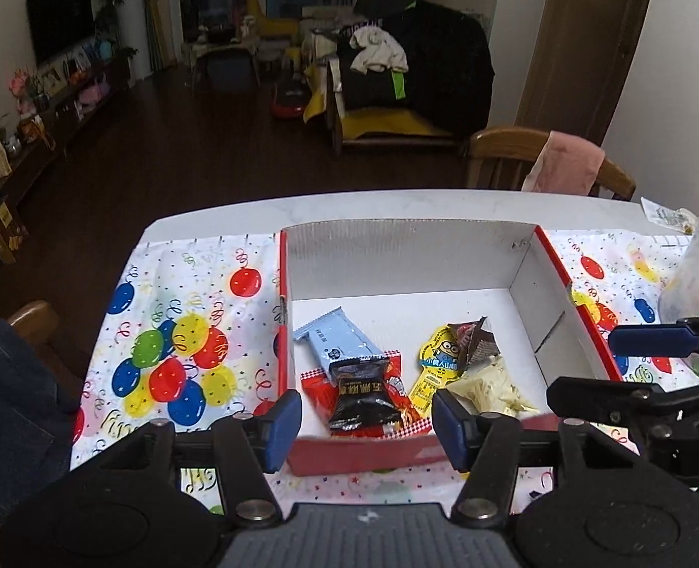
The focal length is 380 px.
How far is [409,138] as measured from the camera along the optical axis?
203.7 centimetres

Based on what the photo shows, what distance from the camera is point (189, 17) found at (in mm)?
3419

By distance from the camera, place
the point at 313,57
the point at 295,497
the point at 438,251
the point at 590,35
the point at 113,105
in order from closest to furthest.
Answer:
1. the point at 295,497
2. the point at 438,251
3. the point at 590,35
4. the point at 313,57
5. the point at 113,105

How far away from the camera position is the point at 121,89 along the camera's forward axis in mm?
3175

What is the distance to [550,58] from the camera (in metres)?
1.759

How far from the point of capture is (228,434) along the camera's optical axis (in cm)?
8.9

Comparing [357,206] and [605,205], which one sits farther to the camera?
[605,205]

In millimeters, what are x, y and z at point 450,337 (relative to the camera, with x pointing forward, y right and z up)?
(399, 109, -57)

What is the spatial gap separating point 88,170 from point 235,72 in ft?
6.008

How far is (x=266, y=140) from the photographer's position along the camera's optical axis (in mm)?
2239

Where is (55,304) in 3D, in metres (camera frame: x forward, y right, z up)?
(1.331, -1.332, -0.068)

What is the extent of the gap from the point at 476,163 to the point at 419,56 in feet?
3.891

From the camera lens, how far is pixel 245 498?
0.062 meters

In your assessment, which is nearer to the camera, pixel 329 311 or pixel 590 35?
pixel 329 311

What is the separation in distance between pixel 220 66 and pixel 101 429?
151.91 inches

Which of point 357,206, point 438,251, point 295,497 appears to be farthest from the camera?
point 357,206

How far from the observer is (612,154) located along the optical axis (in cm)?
104.2

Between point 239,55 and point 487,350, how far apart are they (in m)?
3.354

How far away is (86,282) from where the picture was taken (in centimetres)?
142.5

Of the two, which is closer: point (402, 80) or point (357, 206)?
point (357, 206)

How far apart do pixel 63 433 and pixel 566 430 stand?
0.618m

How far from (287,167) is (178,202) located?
616mm

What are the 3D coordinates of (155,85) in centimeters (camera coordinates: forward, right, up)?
(326.0, -206.9, 213.4)
